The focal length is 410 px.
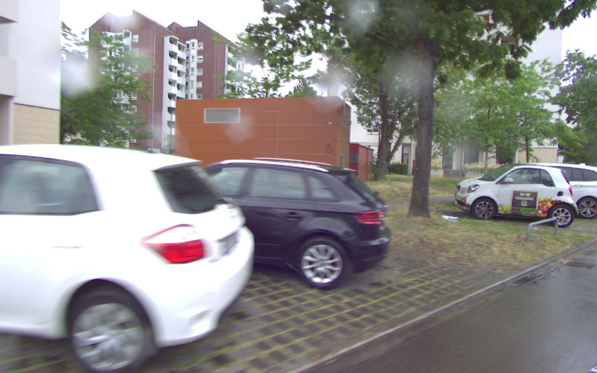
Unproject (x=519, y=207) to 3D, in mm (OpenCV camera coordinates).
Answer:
(5802, 528, 11160)

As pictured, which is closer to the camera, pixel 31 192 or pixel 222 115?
pixel 31 192

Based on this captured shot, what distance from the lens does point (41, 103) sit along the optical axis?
17.6 metres

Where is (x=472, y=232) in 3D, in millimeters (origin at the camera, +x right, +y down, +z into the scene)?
(3270, 823, 7952)

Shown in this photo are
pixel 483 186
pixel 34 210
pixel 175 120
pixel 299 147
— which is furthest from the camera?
pixel 175 120

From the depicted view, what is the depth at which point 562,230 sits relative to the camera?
10013 mm

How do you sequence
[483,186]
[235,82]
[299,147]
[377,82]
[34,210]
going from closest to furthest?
[34,210], [483,186], [377,82], [299,147], [235,82]

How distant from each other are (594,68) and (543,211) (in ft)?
73.1

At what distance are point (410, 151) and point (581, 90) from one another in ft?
57.0

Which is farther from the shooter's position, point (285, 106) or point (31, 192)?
point (285, 106)

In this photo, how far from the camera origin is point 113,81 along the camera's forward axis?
24898 millimetres

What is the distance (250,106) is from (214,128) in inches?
74.6

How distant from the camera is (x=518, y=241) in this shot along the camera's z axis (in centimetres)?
783

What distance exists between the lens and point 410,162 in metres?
42.1

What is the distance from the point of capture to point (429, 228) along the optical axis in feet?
26.3

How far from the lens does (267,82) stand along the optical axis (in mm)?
20116

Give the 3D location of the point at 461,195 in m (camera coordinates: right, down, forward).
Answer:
(4.73, 0.26, 12.24)

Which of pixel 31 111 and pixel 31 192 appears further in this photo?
pixel 31 111

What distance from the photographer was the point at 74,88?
24516mm

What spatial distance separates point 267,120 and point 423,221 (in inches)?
394

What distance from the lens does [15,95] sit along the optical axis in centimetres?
1641

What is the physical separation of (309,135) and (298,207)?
11.9m

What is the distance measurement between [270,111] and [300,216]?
1259 centimetres
